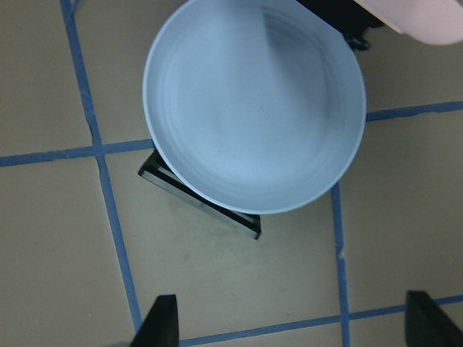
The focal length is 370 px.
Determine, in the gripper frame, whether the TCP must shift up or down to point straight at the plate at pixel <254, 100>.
It's up in the gripper's frame.
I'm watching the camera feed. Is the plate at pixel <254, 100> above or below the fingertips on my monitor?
The plate at pixel <254, 100> appears above the fingertips in the picture.
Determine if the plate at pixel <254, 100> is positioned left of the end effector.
yes
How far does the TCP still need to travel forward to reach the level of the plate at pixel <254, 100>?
21.6 centimeters along the approach axis.
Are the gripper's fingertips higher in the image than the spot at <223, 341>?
Yes.
